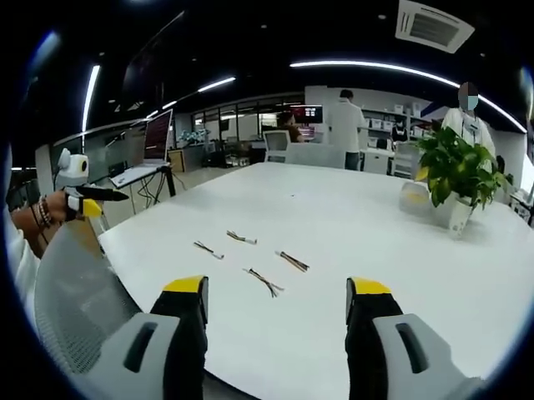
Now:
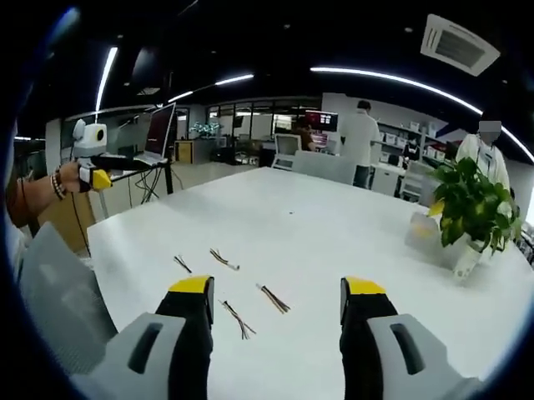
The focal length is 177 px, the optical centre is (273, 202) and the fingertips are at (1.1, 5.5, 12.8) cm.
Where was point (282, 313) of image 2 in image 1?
[303, 272]
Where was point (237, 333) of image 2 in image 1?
[266, 293]
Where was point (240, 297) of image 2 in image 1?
[263, 264]
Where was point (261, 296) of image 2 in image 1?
[281, 260]
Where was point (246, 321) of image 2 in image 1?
[273, 281]
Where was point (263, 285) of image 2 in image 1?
[281, 251]
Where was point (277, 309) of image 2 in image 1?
[297, 269]
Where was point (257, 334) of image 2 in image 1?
[285, 290]
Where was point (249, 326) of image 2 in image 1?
[277, 285]
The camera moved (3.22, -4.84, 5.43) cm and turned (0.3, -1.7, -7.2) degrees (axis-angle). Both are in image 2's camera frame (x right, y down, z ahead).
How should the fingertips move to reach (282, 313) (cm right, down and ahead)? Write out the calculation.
In image 1: (303, 272)
Lens distortion: too large to triangulate
Depth: about 25.2 cm
Right of the camera: about 1.4 cm
Down from the camera: about 18.4 cm
Offset = (right, down, depth) - fingertips = (1.4, 18.4, 25.2) - (1.1, 5.5, 12.8) = (0.3, 12.9, 12.4) cm
Between the fingers? no
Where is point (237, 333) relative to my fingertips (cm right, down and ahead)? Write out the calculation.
In image 1: (266, 293)
Lens distortion: too large to triangulate
Depth: about 20.8 cm
Right of the camera: about -5.5 cm
Down from the camera: about 19.7 cm
Offset = (right, down, depth) - fingertips = (-5.5, 19.7, 20.8) - (1.1, 5.5, 12.8) = (-6.6, 14.2, 8.0) cm
Between the fingers? no
